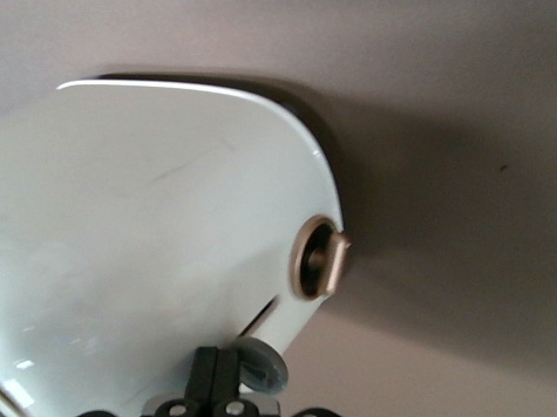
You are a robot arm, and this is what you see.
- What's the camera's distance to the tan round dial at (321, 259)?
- 20.4 cm
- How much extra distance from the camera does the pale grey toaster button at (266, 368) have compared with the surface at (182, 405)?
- 5.0 cm
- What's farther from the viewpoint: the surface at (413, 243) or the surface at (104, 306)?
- the surface at (413, 243)
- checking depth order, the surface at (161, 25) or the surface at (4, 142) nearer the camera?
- the surface at (4, 142)
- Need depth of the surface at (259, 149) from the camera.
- 18.7 cm
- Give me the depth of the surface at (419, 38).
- 17.2 cm
